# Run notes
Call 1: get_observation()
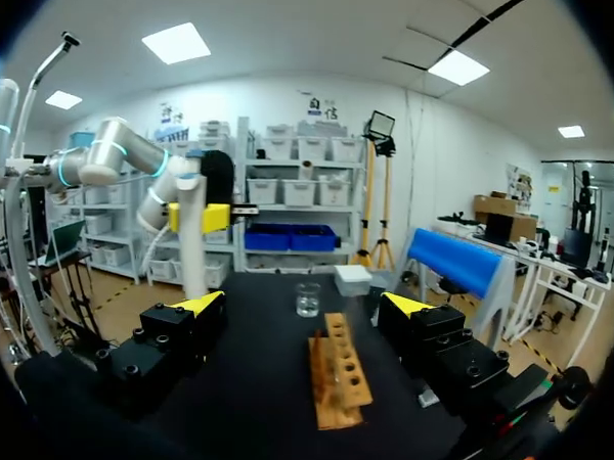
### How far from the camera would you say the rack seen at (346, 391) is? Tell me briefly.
About 0.23 m.

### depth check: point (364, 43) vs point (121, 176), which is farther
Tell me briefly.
That's point (121, 176).

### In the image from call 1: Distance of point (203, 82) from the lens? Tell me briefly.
Looks like 2.13 m.

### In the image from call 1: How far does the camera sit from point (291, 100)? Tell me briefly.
It's roughly 2.27 m from the lens.

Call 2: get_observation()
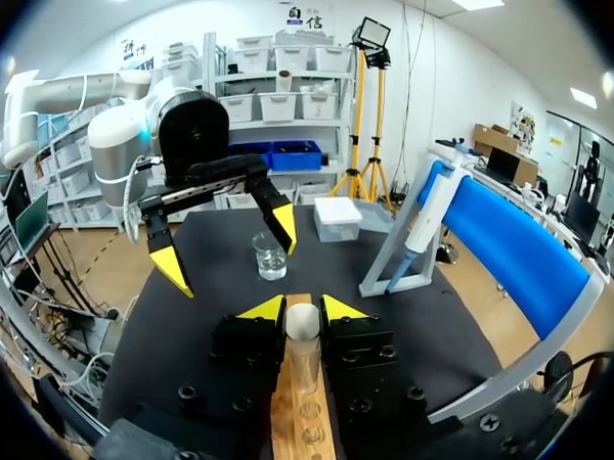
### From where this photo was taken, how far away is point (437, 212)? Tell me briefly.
Around 0.22 m.

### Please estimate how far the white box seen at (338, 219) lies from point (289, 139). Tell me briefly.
I get 1.91 m.

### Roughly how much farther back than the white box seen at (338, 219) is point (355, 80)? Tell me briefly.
0.87 m farther.

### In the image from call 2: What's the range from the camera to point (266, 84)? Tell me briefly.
It's 1.72 m away.

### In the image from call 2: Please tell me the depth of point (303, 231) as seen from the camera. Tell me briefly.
The depth is 0.59 m.

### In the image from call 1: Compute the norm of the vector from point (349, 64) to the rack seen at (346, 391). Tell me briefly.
Approximately 2.77 m.

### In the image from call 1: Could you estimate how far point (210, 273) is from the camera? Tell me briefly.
Roughly 1.97 m.

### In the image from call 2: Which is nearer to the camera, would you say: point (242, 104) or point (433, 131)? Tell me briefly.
Point (242, 104) is closer to the camera.

